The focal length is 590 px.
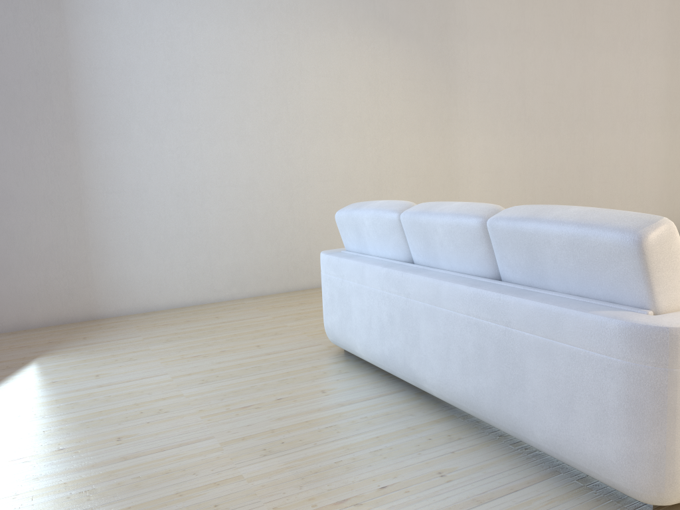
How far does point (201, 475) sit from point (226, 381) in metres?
0.94

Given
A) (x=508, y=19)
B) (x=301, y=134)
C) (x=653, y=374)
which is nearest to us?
(x=653, y=374)

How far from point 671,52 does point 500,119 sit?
2.84 metres

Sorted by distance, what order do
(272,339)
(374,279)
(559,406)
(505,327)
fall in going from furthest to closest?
1. (272,339)
2. (374,279)
3. (505,327)
4. (559,406)

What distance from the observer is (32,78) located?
4.10m

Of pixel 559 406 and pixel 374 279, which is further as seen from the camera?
pixel 374 279

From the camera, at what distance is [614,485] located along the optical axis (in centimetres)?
170

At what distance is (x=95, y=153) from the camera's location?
4329 millimetres

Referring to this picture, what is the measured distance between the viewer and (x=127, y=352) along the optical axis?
3.54 meters

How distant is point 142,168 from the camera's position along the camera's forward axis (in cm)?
449

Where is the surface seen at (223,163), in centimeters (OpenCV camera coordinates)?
(-94, -74, 477)

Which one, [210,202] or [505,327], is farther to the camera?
[210,202]

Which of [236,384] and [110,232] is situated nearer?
[236,384]

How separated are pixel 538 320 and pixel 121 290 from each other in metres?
3.51

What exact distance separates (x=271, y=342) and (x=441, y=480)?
185 centimetres

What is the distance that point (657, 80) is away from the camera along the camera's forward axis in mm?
7102

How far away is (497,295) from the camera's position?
2.02 m

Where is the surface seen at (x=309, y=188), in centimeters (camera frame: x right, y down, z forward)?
(-26, -58, 514)

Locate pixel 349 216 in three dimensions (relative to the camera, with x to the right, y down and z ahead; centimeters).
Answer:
(5, -20, 306)

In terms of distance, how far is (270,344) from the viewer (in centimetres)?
355

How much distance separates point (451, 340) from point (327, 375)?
0.89 m

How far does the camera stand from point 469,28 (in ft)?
18.9

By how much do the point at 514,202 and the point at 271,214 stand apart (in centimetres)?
273
